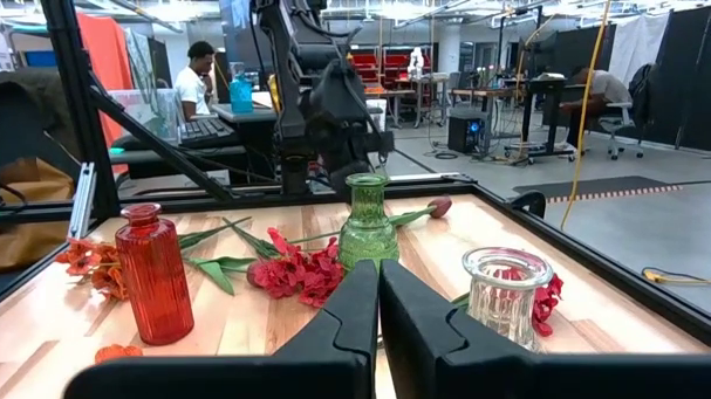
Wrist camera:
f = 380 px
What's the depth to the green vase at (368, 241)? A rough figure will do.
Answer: 42 cm
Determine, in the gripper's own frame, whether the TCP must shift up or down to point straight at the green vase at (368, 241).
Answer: down
